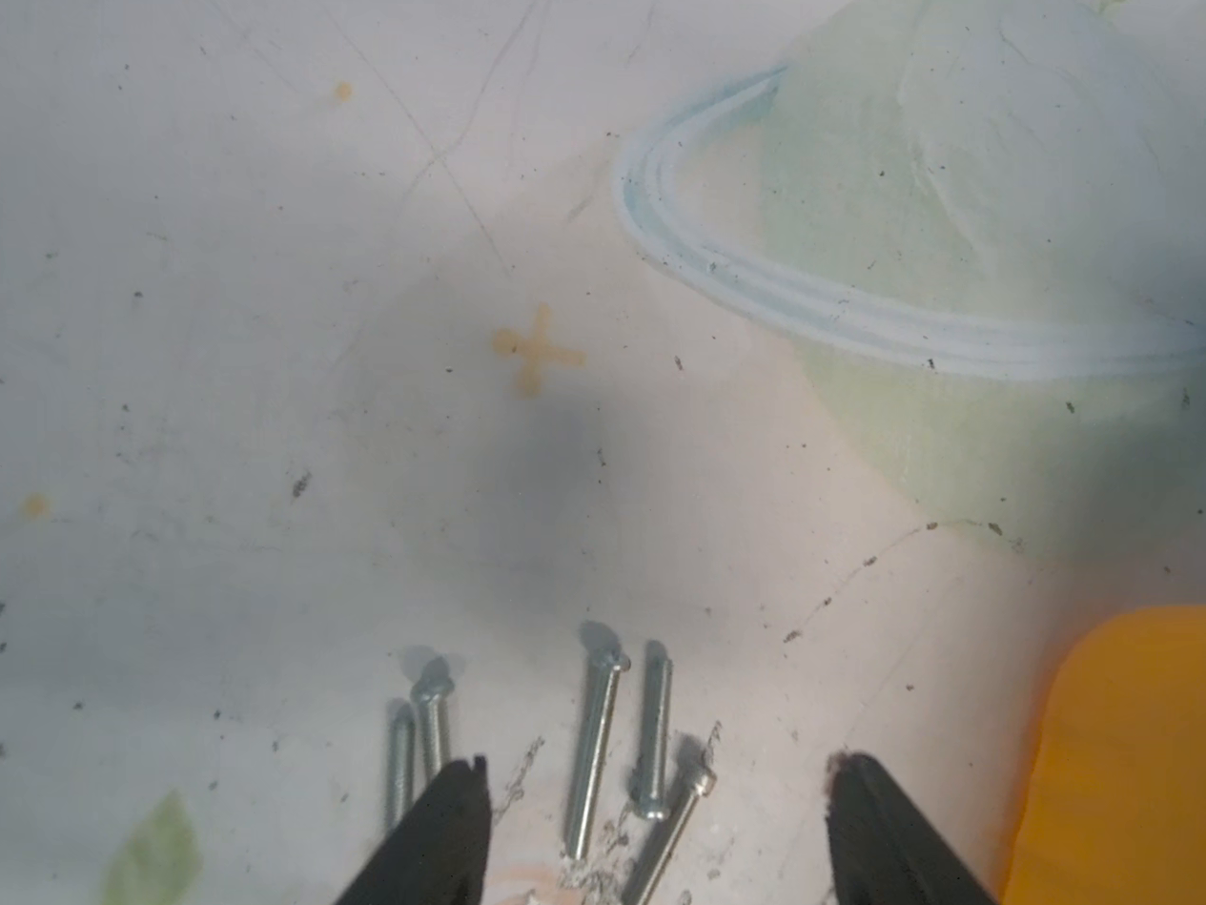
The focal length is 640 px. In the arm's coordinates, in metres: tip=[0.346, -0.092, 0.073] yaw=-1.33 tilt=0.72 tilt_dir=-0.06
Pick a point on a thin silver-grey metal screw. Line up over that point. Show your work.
Thin silver-grey metal screw: pixel (604, 662)
Going straight down, the gripper lands at: (592, 683)
Error right in the image ≈ 0.002 m
Error up in the image ≈ 0.005 m
Image right, in the arm's axes = (cos(yaw), sin(yaw)) = (cos(-1.33), sin(-1.33)) = (0.238, -0.971)
Image up, in the arm's axes = (-sin(yaw), cos(yaw)) = (0.971, 0.238)
Move = error right × image right + error up × image up = 0.002 × (0.238, -0.971) + 0.005 × (0.971, 0.238) = (0.005, -0.001) m
Goal = tip + move = (0.346, -0.092) + (0.005, -0.001) = (0.351, -0.093) m
Length of the move = √(0.005² + (-0.001)²) = 0.005 m
Lined up already (within 0.02 m)? 0.005 < 0.02, so yes
